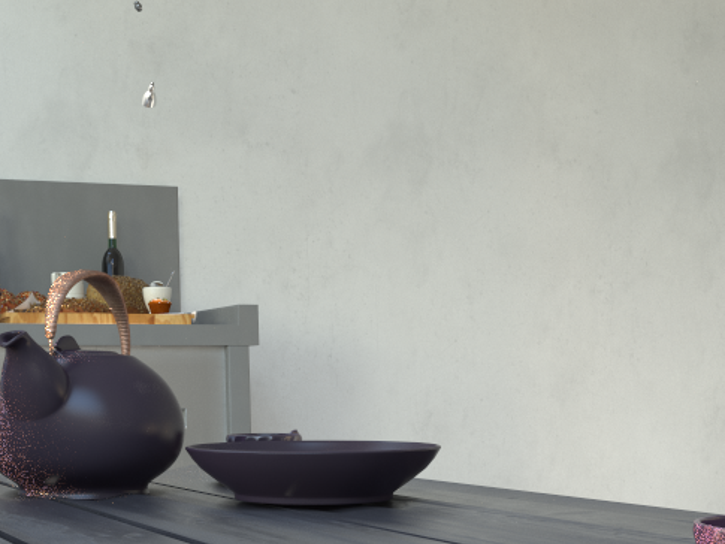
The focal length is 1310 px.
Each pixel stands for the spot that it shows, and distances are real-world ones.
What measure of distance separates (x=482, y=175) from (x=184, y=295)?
1.08m

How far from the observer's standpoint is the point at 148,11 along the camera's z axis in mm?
3757

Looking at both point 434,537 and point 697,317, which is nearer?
point 434,537

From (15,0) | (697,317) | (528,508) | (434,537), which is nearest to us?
(434,537)

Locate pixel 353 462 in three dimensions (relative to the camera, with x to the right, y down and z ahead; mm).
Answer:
(-11, 157, 1087)

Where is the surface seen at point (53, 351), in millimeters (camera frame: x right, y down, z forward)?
(-306, 79, 1260)

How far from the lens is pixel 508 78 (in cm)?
431

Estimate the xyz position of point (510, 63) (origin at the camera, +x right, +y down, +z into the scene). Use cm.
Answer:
(46, -66, 432)

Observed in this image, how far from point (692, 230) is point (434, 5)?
1.17 m

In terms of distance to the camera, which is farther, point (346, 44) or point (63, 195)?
point (346, 44)

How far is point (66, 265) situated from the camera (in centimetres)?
356

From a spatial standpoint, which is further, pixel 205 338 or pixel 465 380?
pixel 465 380

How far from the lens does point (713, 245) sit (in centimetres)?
463

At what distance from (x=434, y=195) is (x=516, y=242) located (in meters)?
0.32

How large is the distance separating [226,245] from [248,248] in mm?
71

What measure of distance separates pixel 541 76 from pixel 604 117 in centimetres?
26

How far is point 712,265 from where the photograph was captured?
15.2ft

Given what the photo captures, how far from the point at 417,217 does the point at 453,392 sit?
21.6 inches

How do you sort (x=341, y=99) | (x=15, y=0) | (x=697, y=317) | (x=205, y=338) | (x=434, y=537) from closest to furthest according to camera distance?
(x=434, y=537), (x=205, y=338), (x=15, y=0), (x=341, y=99), (x=697, y=317)

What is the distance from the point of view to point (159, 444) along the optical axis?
1254mm

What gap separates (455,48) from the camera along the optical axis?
4.23 m

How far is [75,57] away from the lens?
3639mm

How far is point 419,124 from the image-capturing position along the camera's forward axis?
13.6ft
